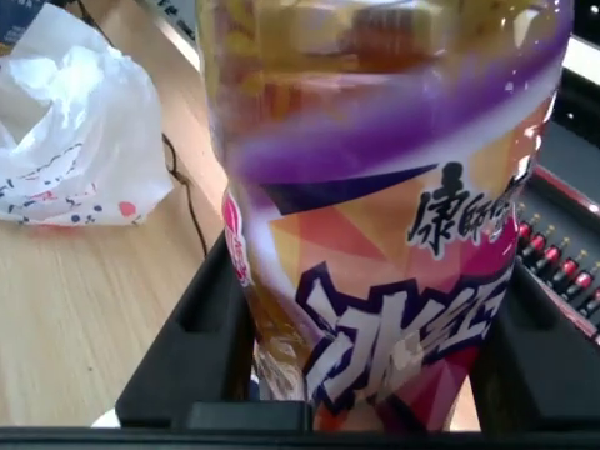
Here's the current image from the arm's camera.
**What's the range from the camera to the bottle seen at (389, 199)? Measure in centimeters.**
About 6.3 cm.

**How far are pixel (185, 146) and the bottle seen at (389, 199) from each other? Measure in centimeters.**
About 76.0 cm.

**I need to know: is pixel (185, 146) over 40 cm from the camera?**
Yes.

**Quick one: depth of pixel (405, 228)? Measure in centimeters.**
About 6.5 cm.

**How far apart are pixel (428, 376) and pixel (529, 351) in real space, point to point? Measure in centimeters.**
About 2.0 cm.

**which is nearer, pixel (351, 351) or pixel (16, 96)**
Pixel (351, 351).

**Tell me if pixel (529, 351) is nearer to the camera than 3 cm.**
No.

